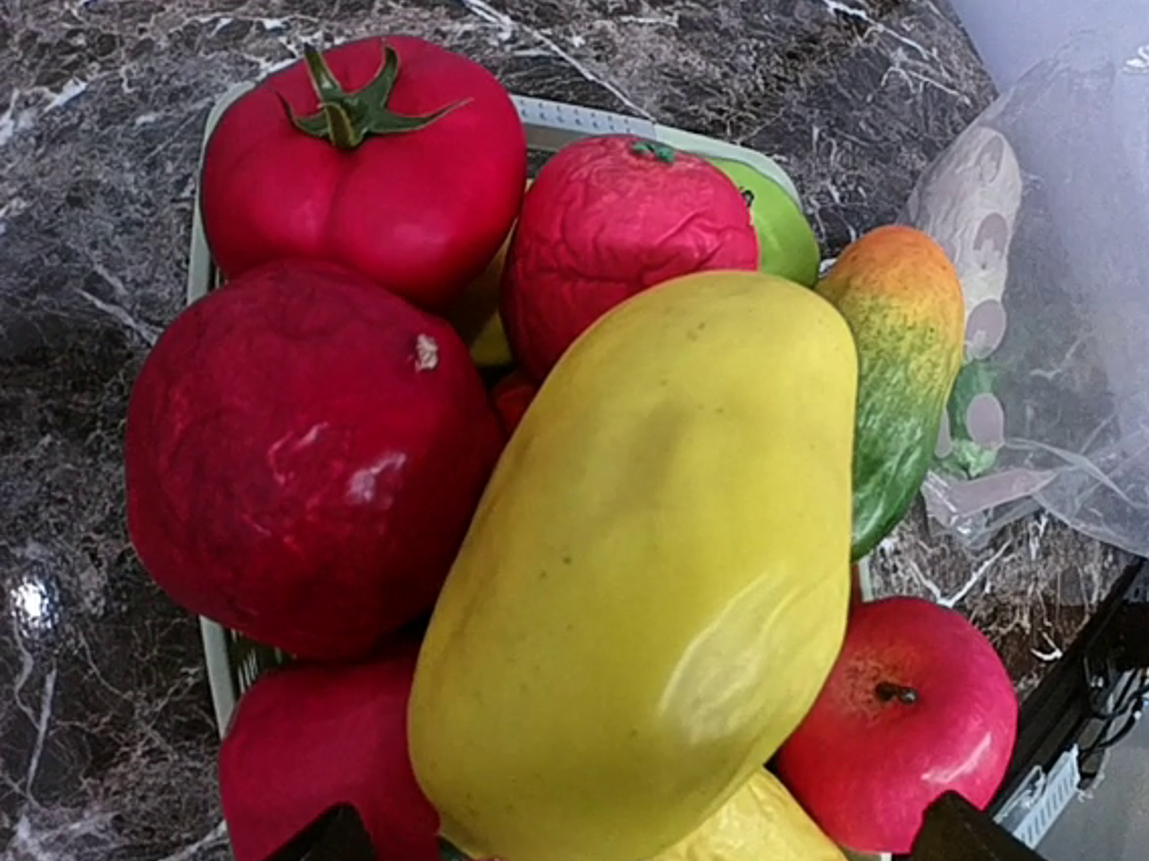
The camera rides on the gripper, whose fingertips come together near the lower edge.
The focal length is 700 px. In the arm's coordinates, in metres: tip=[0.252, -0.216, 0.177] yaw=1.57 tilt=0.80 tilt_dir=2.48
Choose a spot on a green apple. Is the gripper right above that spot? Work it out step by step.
Green apple: pixel (791, 250)
Spot straight below the gripper: (647, 844)
Gap right in the image: about 0.097 m
Gap up in the image: about 0.149 m
Image right, in the arm's axes = (cos(yaw), sin(yaw)) = (cos(1.57), sin(1.57)) = (0.001, 1.000)
Image up, in the arm's axes = (-sin(yaw), cos(yaw)) = (-1.000, 0.001)
Move = gap right * image right + gap up * image up = 0.097 * (0.001, 1.000) + 0.149 * (-1.000, 0.001) = (-0.149, 0.097) m
New position = tip + move = (0.252, -0.216) + (-0.149, 0.097) = (0.103, -0.119) m
Length of the move = sqrt((-0.149)^2 + 0.097^2) = 0.178 m
Lined up (within 0.02 m)? 0.178 >= 0.02, so no
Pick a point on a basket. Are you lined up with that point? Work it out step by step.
Basket: pixel (236, 661)
Spot straight below the gripper: (647, 844)
Gap right in the image: about -0.057 m
Gap up in the image: about 0.022 m
Image right, in the arm's axes = (cos(yaw), sin(yaw)) = (cos(1.57), sin(1.57)) = (0.001, 1.000)
Image up, in the arm's axes = (-sin(yaw), cos(yaw)) = (-1.000, 0.001)
Move = gap right * image right + gap up * image up = -0.057 * (0.001, 1.000) + 0.022 * (-1.000, 0.001) = (-0.022, -0.057) m
New position = tip + move = (0.252, -0.216) + (-0.022, -0.057) = (0.230, -0.273) m
Length of the move = sqrt((-0.022)^2 + (-0.057)^2) = 0.061 m
Lined up (within 0.02 m)? 0.061 >= 0.02, so no
